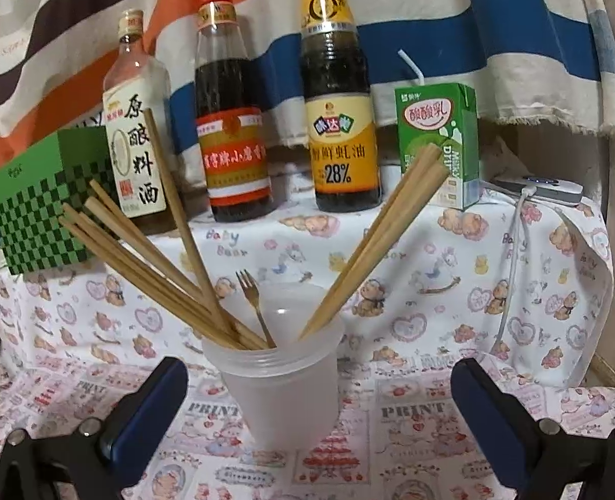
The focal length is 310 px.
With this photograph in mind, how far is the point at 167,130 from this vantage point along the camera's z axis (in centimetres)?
28.2

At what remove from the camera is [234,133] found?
255 millimetres

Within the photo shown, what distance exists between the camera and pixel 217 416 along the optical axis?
0.783 feet

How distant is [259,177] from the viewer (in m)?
0.279

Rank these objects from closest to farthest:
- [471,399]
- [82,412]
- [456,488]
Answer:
[471,399] < [456,488] < [82,412]

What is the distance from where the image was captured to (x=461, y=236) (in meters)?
0.241

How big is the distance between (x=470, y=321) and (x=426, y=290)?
0.207ft

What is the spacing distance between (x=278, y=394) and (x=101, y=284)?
0.238m

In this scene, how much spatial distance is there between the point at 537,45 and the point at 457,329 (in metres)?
0.265

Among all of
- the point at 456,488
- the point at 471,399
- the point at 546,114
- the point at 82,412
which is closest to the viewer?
the point at 471,399

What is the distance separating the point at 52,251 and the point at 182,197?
0.524 feet

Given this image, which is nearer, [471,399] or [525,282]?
[471,399]

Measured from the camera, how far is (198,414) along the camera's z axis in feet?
0.789

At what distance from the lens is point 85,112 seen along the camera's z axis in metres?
0.325

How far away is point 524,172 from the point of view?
29.8 centimetres

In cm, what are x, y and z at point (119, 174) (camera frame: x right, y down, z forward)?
(-19.3, -8.0, 27.2)

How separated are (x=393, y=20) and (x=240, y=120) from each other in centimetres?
17.9

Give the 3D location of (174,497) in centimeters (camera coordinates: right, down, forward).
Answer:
(-9.8, 17.3, 15.4)

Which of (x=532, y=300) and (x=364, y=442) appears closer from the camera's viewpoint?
(x=364, y=442)

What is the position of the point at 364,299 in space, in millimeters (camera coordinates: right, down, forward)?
(50, 44, 270)

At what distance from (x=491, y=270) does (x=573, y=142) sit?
0.652 ft

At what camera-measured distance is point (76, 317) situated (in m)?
0.298

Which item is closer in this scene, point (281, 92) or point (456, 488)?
point (456, 488)
